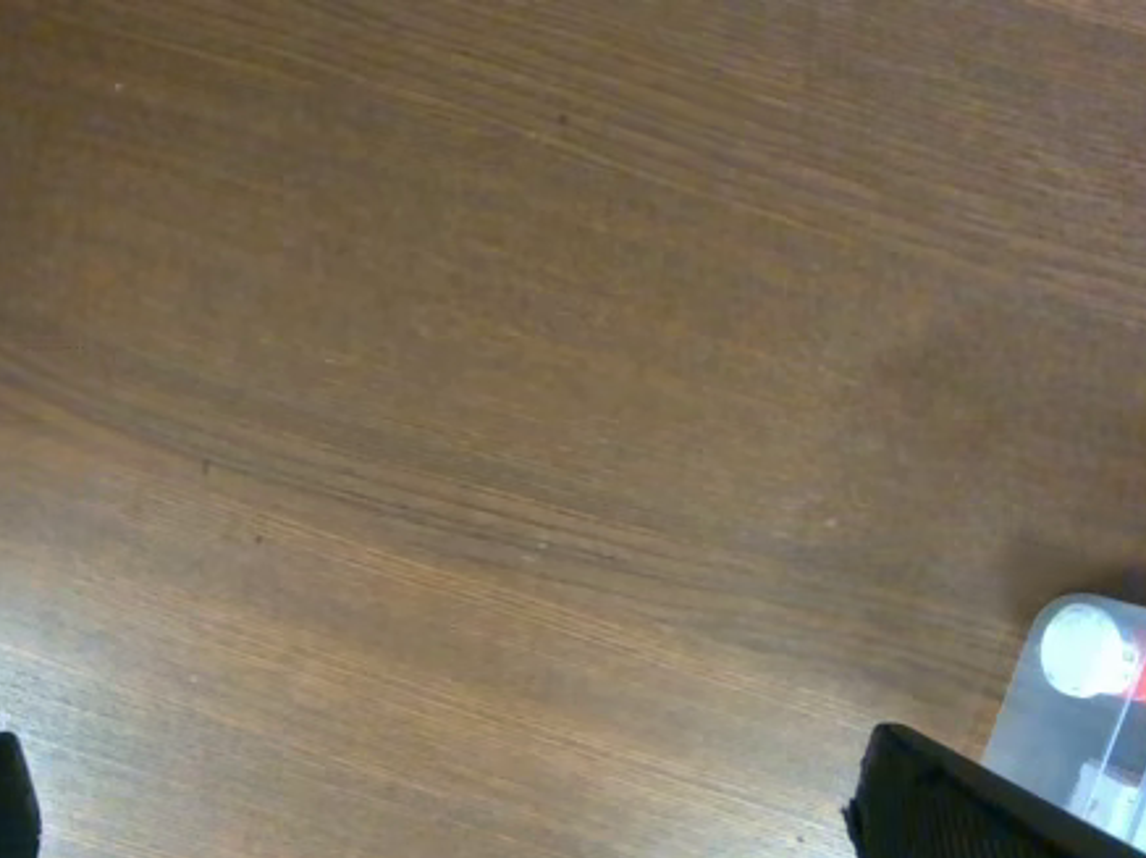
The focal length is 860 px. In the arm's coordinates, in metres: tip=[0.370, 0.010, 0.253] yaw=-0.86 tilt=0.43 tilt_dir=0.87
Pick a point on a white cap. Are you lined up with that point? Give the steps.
White cap: at (1089, 654)
Going straight down, the gripper lands at: (497, 533)
Error right in the picture ≈ 0.220 m
Error up in the picture ≈ -0.037 m
Picture right, in the arm's axes = (cos(yaw), sin(yaw)) = (cos(-0.86), sin(-0.86)) = (0.652, -0.758)
Picture up, in the arm's axes = (-sin(yaw), cos(yaw)) = (0.758, 0.652)
Move = error right · picture right + error up · picture up = 0.220 · (0.652, -0.758) + (-0.037) · (0.758, 0.652) = (0.115, -0.191) m
Target = tip + move = (0.370, 0.010) + (0.115, -0.191) = (0.485, -0.181) m
Length of the move = √(0.115² + (-0.191)²) = 0.223 m
Lined up (within 0.02 m)? 0.223 ≥ 0.02, so no
